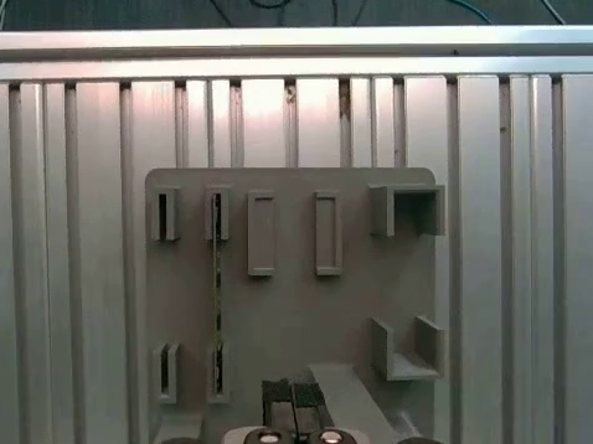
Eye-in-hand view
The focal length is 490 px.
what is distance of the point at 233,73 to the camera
35.1 centimeters

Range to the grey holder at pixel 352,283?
35.6 centimeters

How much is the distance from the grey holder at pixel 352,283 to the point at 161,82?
19.9 centimeters

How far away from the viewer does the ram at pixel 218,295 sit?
34.4 centimeters

